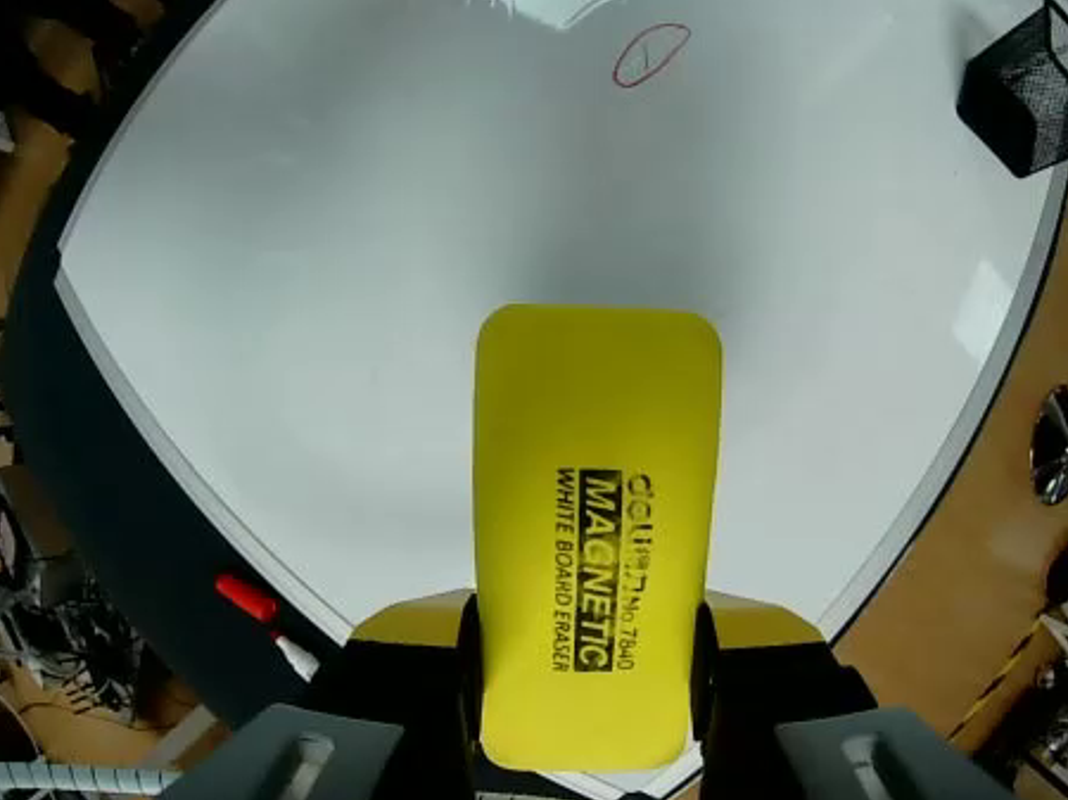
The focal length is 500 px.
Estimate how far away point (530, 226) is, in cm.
22.2
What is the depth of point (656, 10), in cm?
22.1
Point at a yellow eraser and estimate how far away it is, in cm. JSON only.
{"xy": [599, 400], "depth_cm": 8.8}
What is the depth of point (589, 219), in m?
0.22
